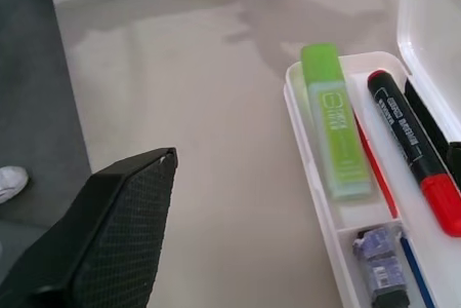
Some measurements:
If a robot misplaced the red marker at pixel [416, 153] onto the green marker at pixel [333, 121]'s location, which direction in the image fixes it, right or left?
right
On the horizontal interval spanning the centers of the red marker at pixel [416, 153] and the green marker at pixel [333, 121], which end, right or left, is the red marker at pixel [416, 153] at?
right
